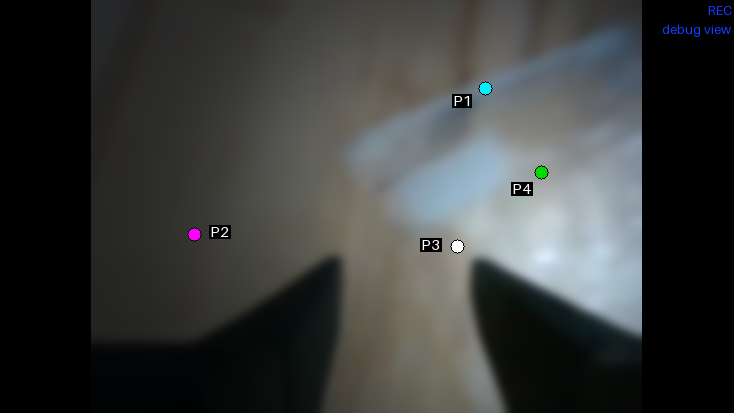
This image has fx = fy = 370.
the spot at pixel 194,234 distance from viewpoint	0.128 metres.
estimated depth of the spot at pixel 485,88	0.160 metres.
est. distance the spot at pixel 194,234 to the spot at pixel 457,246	0.098 metres.
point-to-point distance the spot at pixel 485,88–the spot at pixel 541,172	0.044 metres.
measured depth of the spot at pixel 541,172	0.162 metres.
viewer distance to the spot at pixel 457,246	0.149 metres.
